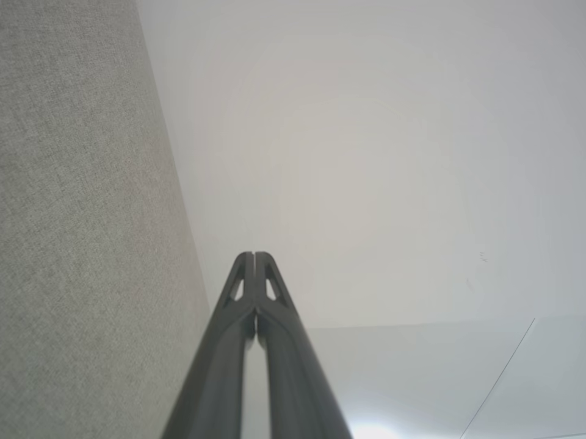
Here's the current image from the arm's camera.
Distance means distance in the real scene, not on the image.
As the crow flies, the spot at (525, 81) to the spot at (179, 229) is 54cm.
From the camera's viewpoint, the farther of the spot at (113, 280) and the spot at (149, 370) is the spot at (149, 370).
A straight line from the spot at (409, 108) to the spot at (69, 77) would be 47cm long.
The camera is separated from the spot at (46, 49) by 16cm.
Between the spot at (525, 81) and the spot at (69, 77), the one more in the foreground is the spot at (69, 77).
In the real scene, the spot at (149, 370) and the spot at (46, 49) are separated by 27cm, point to point.
